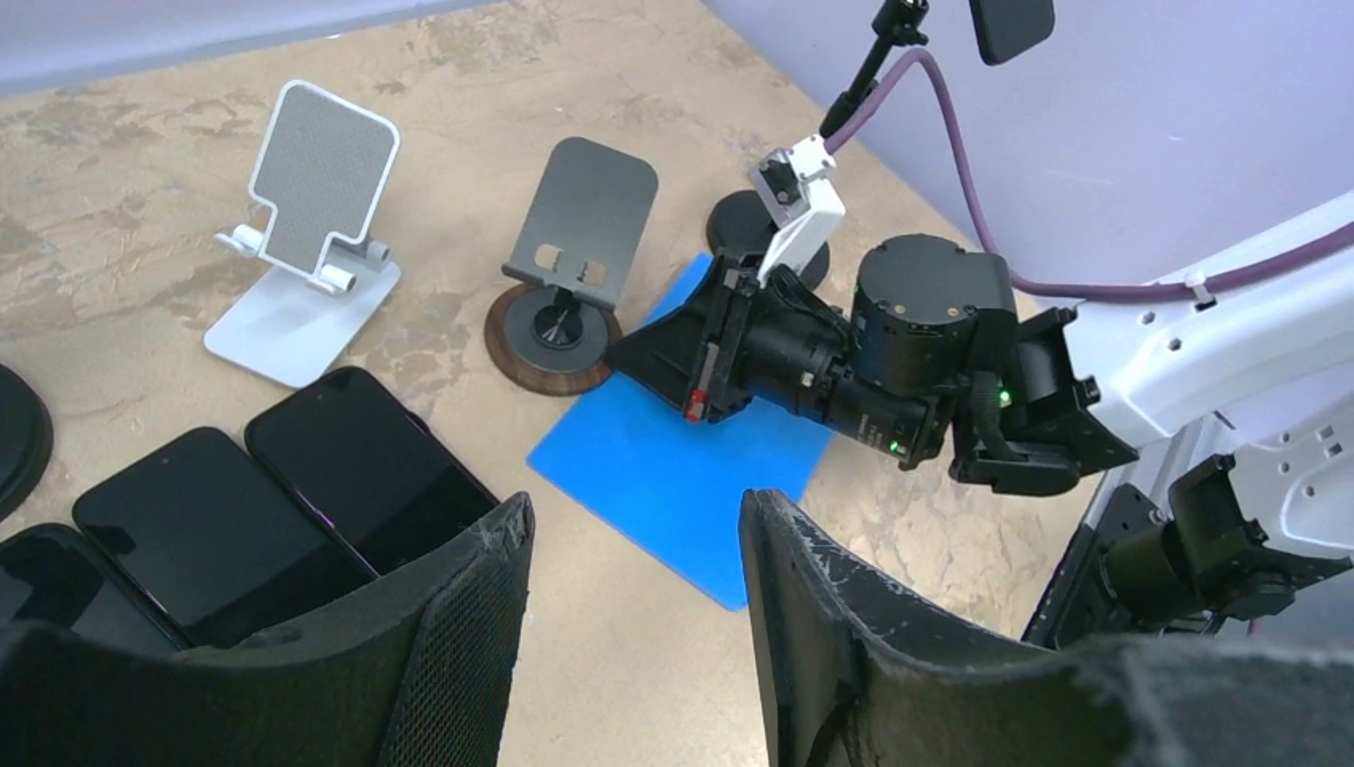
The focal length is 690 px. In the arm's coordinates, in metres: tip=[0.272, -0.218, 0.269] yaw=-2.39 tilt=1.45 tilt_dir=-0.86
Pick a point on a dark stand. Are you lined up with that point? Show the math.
Dark stand: pixel (26, 422)
Spot straight below the gripper: (511, 715)
Offset right in the picture ≈ -0.249 m
Offset up in the picture ≈ 0.111 m
Picture right, in the arm's axes = (cos(yaw), sin(yaw)) = (cos(-2.39), sin(-2.39)) = (-0.731, -0.683)
Picture up, in the arm's axes = (-sin(yaw), cos(yaw)) = (0.683, -0.731)
Move = offset right × picture right + offset up × picture up = -0.249 × (-0.731, -0.683) + 0.111 × (0.683, -0.731) = (0.258, 0.089) m
New position = tip + move = (0.272, -0.218) + (0.258, 0.089) = (0.530, -0.129) m
Distance to move = √(0.258² + 0.089²) = 0.273 m
Lined up (within 0.02 m)? 0.273 ≥ 0.02, so no
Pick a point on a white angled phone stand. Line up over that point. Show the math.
White angled phone stand: pixel (294, 320)
Spot straight below the gripper: (511, 715)
Offset right in the picture ≈ -0.160 m
Offset up in the picture ≈ 0.204 m
Picture right, in the arm's axes = (cos(yaw), sin(yaw)) = (cos(-2.39), sin(-2.39)) = (-0.731, -0.683)
Picture up, in the arm's axes = (-sin(yaw), cos(yaw)) = (0.683, -0.731)
Move = offset right × picture right + offset up × picture up = -0.160 × (-0.731, -0.683) + 0.204 × (0.683, -0.731) = (0.256, -0.040) m
New position = tip + move = (0.272, -0.218) + (0.256, -0.040) = (0.528, -0.258) m
Distance to move = √(0.256² + (-0.040)²) = 0.259 m
Already lined up (within 0.02 m)? 0.259 ≥ 0.02, so no
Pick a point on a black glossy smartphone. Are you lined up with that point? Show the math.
Black glossy smartphone: pixel (63, 587)
Spot straight below the gripper: (511, 715)
Offset right in the picture ≈ -0.204 m
Offset up in the picture ≈ 0.038 m
Picture right, in the arm's axes = (cos(yaw), sin(yaw)) = (cos(-2.39), sin(-2.39)) = (-0.731, -0.683)
Picture up, in the arm's axes = (-sin(yaw), cos(yaw)) = (0.683, -0.731)
Move = offset right × picture right + offset up × picture up = -0.204 × (-0.731, -0.683) + 0.038 × (0.683, -0.731) = (0.175, 0.112) m
New position = tip + move = (0.272, -0.218) + (0.175, 0.112) = (0.447, -0.106) m
Distance to move = √(0.175² + 0.112²) = 0.208 m
Lined up (within 0.02 m)? 0.208 ≥ 0.02, so no
